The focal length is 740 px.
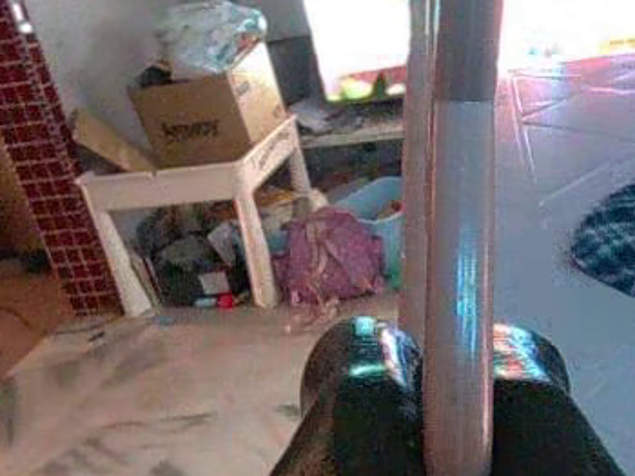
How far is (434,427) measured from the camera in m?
0.06

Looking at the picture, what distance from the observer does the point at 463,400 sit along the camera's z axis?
64 mm

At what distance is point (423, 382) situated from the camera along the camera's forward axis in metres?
0.07

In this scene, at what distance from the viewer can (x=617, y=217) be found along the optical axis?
32.4cm

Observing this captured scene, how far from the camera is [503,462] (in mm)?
62

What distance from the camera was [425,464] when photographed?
0.210 feet

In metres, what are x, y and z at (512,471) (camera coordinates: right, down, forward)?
(0.017, 0.020, 0.061)

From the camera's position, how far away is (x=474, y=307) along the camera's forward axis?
0.07 metres

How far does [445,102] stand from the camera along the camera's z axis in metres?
0.07

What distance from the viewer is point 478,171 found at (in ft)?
0.23
